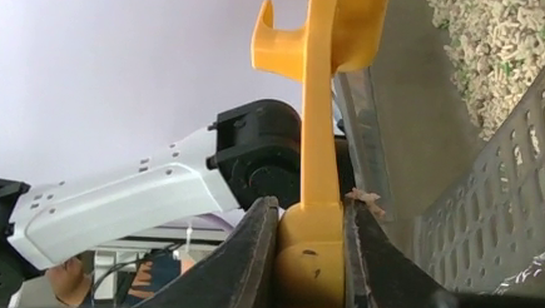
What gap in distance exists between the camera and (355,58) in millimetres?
194

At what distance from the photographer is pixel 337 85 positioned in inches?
12.82

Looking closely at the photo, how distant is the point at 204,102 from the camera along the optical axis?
0.756m

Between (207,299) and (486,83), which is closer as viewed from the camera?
(207,299)

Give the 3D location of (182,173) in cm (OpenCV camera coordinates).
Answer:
(-7.2, 1.6, 44.3)

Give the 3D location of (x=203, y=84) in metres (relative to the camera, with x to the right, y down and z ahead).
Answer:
(-0.092, -0.095, 0.744)

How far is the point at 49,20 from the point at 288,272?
662 mm

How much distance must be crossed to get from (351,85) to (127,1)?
0.437 m

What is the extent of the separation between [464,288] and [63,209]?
1.200ft

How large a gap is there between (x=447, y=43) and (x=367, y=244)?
30.2 centimetres

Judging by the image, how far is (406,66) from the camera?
1.192 ft

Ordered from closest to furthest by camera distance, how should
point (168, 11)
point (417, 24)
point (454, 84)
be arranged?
point (454, 84)
point (417, 24)
point (168, 11)

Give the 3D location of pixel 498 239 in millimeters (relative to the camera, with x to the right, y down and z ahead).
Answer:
(75, 28, 174)

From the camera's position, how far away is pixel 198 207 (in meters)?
0.455

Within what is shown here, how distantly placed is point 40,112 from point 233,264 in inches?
28.05

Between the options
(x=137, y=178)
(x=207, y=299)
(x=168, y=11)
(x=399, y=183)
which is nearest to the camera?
(x=207, y=299)

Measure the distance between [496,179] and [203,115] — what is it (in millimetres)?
610

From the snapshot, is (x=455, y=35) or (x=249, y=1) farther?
(x=249, y=1)

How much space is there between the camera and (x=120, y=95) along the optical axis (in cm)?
73.9

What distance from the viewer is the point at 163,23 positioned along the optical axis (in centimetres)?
70.0

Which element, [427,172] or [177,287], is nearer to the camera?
[177,287]

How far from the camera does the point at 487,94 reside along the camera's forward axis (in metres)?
0.306

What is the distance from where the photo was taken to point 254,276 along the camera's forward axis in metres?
0.097
